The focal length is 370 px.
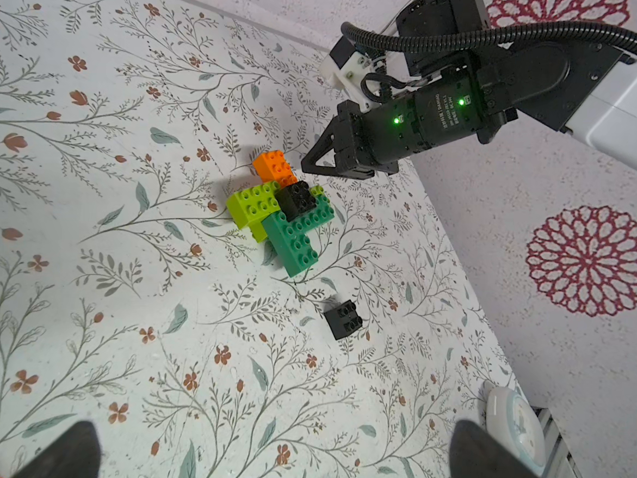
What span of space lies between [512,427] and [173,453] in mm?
483

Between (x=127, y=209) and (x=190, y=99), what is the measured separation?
0.165 meters

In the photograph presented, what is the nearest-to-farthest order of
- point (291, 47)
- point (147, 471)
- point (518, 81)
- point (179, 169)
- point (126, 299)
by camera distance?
point (147, 471) → point (126, 299) → point (518, 81) → point (179, 169) → point (291, 47)

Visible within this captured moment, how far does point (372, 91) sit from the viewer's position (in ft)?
1.382

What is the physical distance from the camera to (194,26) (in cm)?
46.7

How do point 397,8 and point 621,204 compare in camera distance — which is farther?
point 397,8

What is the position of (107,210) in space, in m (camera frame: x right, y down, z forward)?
(-0.180, -0.022, 0.291)

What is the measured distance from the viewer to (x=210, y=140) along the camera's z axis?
0.404 meters

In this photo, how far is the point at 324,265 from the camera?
450 millimetres

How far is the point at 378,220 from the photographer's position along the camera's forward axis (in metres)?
0.580

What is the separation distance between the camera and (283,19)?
651 mm

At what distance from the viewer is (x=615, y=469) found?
0.674 metres

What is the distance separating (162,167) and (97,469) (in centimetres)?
29.9

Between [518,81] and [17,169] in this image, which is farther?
[518,81]

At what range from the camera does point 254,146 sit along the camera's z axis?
0.451 meters

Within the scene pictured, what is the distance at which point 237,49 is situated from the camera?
0.508 metres

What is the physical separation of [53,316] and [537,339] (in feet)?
2.529

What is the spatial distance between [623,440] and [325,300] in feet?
1.941

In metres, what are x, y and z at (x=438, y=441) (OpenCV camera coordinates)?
(0.144, 0.234, 0.475)

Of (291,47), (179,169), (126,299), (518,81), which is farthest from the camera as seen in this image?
(291,47)

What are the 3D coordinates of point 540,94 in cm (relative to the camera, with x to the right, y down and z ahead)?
(16.7, -10.4, 29.6)

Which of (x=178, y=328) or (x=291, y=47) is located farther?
(x=291, y=47)

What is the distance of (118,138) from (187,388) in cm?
22.1
